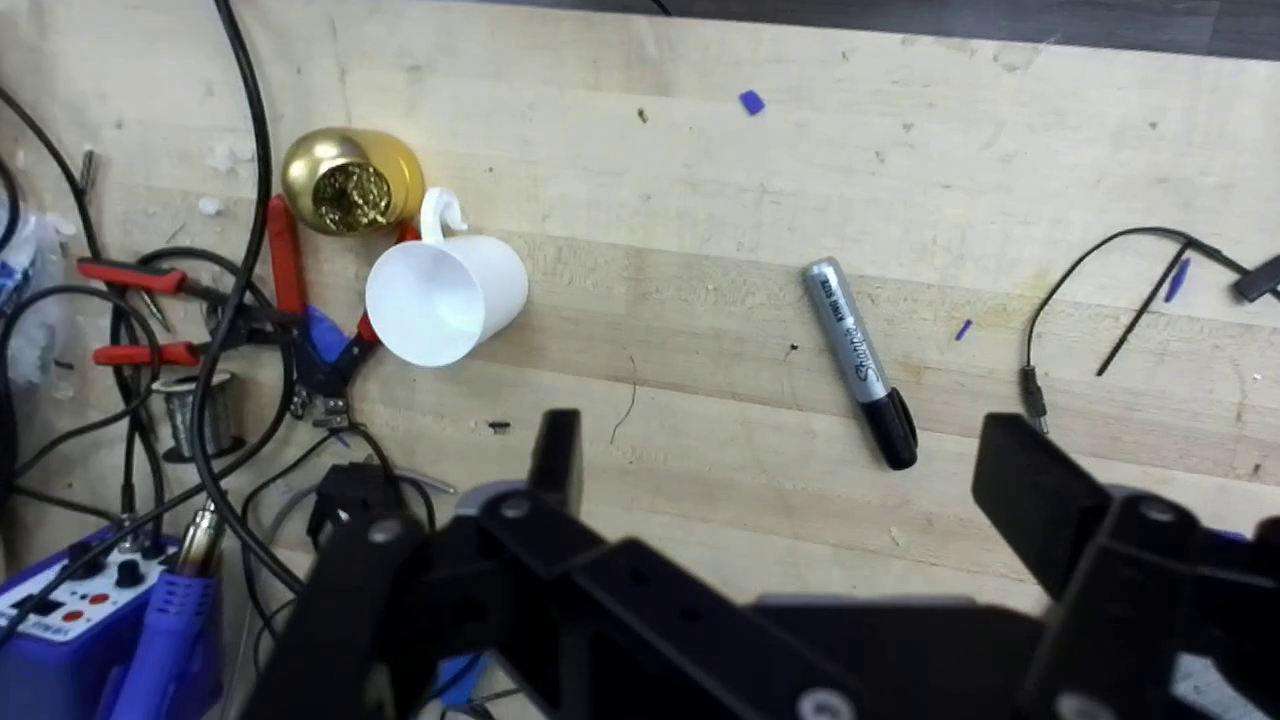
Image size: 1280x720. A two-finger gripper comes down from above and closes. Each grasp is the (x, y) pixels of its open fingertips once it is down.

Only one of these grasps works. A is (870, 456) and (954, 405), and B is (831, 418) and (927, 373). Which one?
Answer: B

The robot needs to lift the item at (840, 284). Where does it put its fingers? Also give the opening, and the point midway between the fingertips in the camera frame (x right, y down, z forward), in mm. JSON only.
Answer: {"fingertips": [[828, 375], [894, 348]], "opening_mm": 43, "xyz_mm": [134, 0, 453]}

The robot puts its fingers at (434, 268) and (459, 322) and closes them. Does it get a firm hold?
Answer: No

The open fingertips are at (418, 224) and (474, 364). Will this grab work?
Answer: Yes

